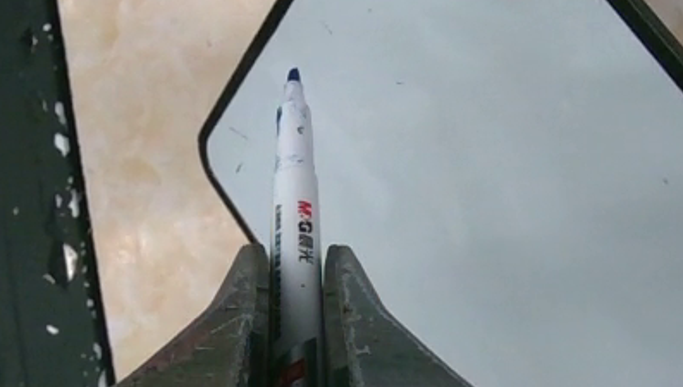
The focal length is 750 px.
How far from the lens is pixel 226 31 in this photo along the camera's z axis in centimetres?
37.7

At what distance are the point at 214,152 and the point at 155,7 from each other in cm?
9.7

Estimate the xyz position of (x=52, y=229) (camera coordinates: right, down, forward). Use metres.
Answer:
(-0.149, 0.018, 0.382)

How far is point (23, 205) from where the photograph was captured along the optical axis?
38.4 centimetres

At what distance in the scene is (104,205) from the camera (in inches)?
14.99

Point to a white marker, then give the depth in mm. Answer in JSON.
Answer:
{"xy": [296, 179], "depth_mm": 152}

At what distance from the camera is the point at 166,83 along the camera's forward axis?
14.95 inches

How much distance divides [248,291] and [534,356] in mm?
166

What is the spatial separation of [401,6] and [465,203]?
0.221 ft

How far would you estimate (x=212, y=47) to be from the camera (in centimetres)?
37.7

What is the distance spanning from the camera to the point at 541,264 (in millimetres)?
234

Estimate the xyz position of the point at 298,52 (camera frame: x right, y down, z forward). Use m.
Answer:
(-0.016, -0.053, 0.274)

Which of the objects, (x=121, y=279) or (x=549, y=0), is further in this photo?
(x=121, y=279)

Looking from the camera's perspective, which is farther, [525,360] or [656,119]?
[525,360]

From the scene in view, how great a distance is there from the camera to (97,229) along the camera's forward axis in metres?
0.380

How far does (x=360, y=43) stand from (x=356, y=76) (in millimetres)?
13

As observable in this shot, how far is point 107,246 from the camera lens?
1.244 ft
